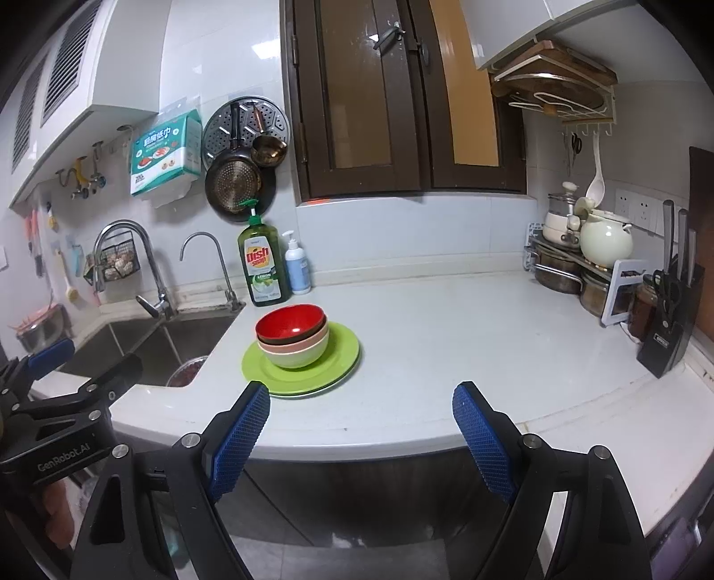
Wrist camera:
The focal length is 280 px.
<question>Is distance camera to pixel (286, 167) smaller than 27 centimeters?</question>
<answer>Nope</answer>
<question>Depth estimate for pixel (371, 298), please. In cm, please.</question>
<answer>Roughly 71.6 centimeters from the viewpoint.</answer>
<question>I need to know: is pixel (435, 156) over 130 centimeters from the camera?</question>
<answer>Nope</answer>
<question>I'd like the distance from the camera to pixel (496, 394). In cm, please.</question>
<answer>Somewhere near 36.8 centimeters.</answer>
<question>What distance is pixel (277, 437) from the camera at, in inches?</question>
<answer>I'd estimate 13.3 inches.</answer>
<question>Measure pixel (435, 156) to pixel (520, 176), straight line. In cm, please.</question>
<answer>Looks like 31.3 centimeters.</answer>
